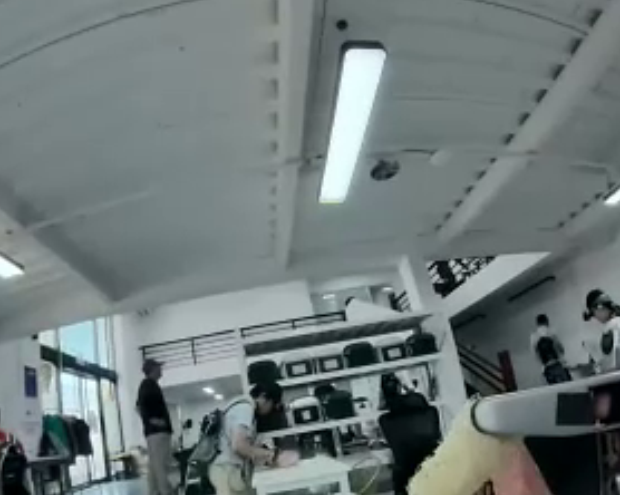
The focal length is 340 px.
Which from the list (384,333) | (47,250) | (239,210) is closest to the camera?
(47,250)

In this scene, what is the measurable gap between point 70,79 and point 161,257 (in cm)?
201.3

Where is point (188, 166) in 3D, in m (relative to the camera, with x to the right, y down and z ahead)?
(-0.819, -0.604, 2.362)

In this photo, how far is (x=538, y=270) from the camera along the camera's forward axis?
17.560ft

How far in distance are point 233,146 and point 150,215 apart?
0.924 m

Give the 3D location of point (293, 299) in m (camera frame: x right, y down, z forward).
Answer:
(-0.301, 0.968, 6.390)

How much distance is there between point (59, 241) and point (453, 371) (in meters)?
3.864

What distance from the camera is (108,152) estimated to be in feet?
6.604

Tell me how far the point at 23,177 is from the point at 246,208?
1738 millimetres

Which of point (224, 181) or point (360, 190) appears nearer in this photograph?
point (224, 181)

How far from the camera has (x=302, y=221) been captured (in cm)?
337.9

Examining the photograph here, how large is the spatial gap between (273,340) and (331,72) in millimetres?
2102

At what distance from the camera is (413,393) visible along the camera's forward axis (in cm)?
267.6

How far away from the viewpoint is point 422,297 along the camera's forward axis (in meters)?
3.761

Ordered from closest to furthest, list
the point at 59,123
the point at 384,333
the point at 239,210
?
the point at 59,123 < the point at 239,210 < the point at 384,333

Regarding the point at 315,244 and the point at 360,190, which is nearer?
the point at 360,190

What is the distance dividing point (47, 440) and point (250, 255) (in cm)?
395.3

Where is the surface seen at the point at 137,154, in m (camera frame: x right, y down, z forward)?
(-1.086, -0.669, 2.123)

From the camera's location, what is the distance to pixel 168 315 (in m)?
5.815

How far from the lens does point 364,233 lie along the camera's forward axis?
384.7cm

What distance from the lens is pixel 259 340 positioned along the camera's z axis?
290.7 cm

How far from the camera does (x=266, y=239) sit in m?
3.505

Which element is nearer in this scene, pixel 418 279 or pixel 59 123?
pixel 59 123
